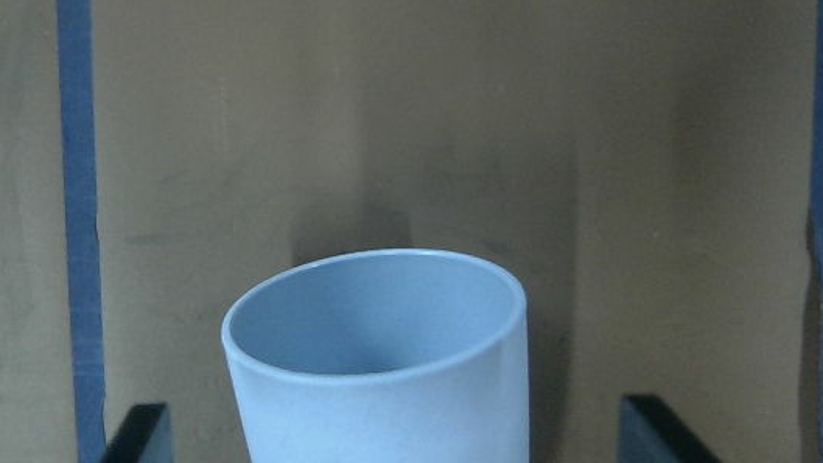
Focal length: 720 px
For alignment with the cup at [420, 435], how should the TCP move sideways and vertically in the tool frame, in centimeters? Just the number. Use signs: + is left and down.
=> [-0.6, 0.3]
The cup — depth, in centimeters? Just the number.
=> 15.7
